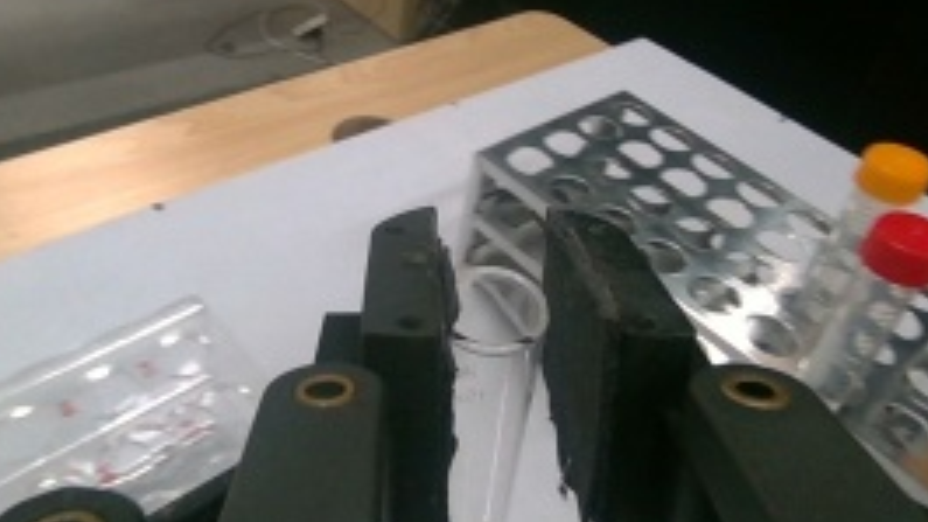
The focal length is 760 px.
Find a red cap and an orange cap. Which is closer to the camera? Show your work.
Red cap: pixel (905, 246), depth ≈ 20.2 cm
Orange cap: pixel (894, 169), depth ≈ 24.4 cm
Depths: 20.2 < 24.4
Answer: red cap
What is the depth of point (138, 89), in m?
1.70
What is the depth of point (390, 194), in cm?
41.0
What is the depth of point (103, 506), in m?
0.06
